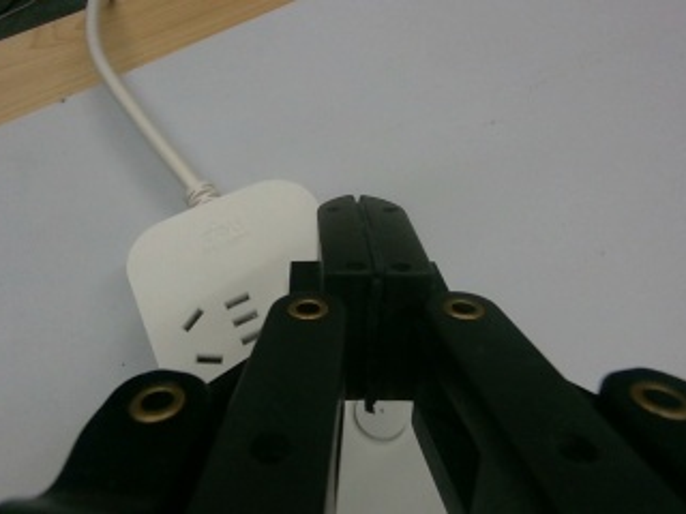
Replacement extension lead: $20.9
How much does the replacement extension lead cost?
The replacement extension lead costs $20.9.
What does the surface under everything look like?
Plain, pale grey and flat
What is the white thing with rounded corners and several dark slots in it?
A power strip
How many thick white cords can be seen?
One
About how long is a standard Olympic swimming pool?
50 metres
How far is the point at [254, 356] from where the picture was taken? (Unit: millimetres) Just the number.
65
